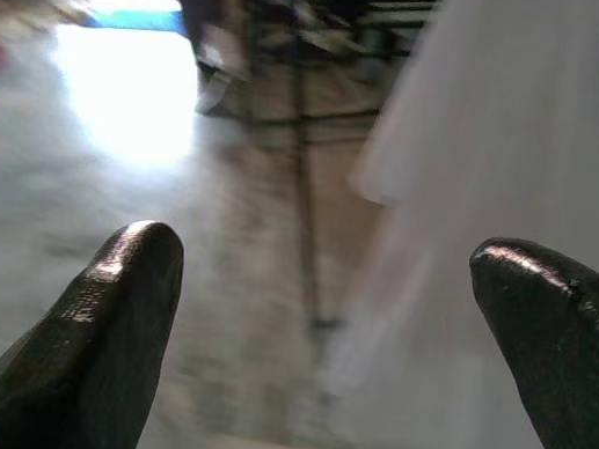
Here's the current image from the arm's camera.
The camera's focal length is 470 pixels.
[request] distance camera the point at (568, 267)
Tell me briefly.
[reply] In camera coordinates, the point at (568, 267) has a depth of 79 millimetres.
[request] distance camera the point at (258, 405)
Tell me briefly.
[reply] In camera coordinates, the point at (258, 405) has a depth of 817 millimetres.
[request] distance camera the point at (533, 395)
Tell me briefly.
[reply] In camera coordinates, the point at (533, 395) has a depth of 79 millimetres.
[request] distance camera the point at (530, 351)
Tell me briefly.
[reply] In camera coordinates, the point at (530, 351) has a depth of 80 millimetres.
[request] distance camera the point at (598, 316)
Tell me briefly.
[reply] In camera coordinates, the point at (598, 316) has a depth of 68 millimetres.
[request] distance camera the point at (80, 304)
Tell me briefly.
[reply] In camera coordinates, the point at (80, 304) has a depth of 67 millimetres.
